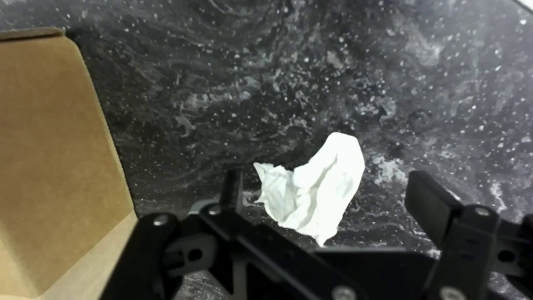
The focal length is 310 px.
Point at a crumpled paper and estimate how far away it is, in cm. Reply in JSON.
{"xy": [314, 188], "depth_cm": 15.7}
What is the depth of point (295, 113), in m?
0.176
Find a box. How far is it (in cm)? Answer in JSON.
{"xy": [54, 137], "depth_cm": 16.2}
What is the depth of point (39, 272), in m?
0.153
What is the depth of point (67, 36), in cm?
17.9
